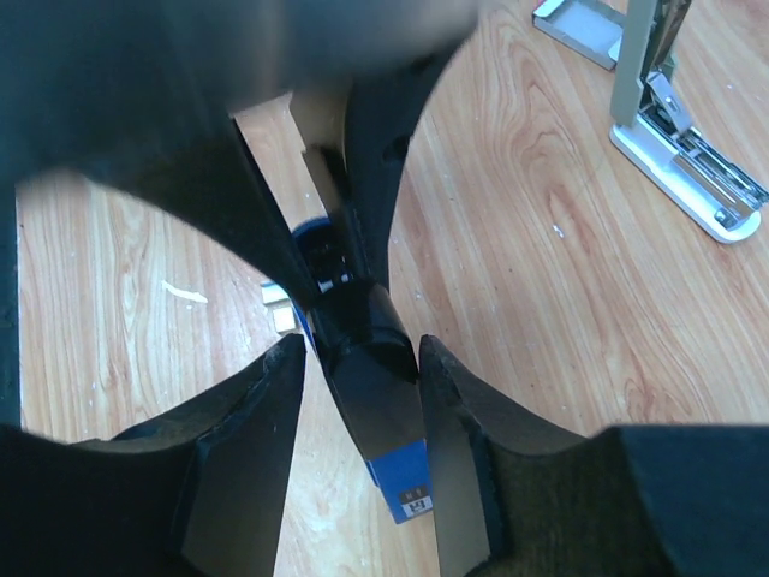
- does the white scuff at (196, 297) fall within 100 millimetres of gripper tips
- no
